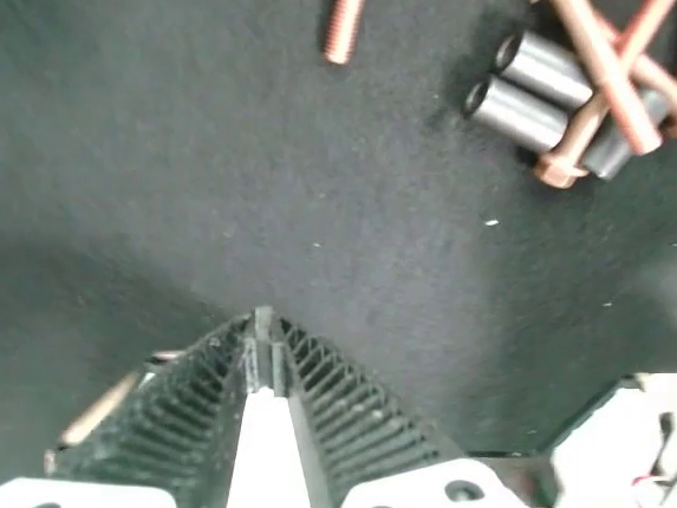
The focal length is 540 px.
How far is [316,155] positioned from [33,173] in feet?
0.35

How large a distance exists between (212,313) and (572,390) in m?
0.17

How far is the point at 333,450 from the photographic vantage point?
87 mm

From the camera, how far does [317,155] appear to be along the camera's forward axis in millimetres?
205

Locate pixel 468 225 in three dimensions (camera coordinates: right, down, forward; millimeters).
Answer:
(53, -12, 220)

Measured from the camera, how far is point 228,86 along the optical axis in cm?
19.3

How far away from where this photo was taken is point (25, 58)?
0.605 ft

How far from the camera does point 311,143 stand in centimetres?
20.3

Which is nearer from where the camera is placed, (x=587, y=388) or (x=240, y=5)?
(x=240, y=5)

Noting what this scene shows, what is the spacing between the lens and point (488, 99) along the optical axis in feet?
0.63

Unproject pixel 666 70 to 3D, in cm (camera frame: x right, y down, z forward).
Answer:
(12.3, -6.9, 20.7)

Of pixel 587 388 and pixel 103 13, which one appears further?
pixel 587 388

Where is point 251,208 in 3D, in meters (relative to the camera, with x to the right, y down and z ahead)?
(-0.035, -0.018, 0.210)

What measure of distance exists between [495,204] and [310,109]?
83 mm

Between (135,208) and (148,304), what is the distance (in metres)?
0.04

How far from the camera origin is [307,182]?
0.684ft

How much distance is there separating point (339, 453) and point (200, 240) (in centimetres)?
14.3

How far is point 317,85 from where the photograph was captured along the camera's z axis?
196 millimetres

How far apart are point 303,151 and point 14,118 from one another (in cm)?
10.6

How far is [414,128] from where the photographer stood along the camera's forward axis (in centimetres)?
20.4
